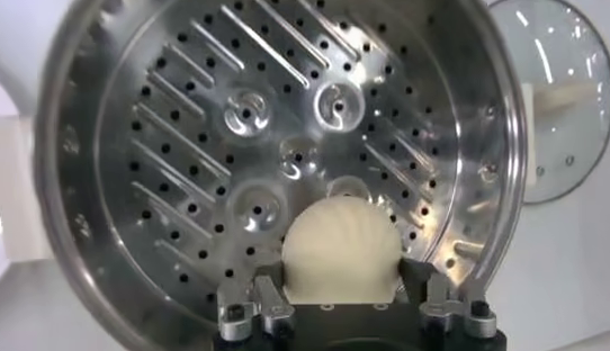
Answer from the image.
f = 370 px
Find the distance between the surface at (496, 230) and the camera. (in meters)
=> About 0.255 meters.
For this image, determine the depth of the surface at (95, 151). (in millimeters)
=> 254 millimeters, roughly.
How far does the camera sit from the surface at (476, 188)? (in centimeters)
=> Close to 28.9 centimeters.
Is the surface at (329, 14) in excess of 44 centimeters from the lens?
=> No
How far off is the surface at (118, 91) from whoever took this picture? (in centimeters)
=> About 26.0 centimeters from the camera.
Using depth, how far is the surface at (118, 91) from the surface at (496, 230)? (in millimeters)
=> Close to 280 millimeters.
